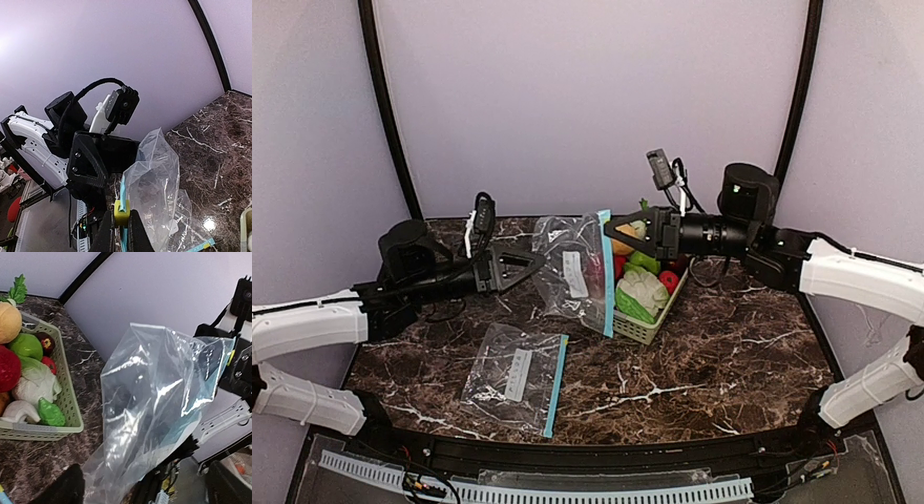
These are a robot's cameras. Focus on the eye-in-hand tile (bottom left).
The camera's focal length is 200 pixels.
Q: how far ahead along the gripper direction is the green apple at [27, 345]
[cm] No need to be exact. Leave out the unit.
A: 26
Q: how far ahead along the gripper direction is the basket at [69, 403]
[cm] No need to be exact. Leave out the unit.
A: 26
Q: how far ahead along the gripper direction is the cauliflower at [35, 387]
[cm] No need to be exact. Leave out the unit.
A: 20
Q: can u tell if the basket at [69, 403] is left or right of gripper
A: left
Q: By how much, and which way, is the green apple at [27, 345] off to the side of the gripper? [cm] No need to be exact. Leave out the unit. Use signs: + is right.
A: -22
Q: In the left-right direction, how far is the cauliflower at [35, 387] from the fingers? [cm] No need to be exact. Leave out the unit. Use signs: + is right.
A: -19
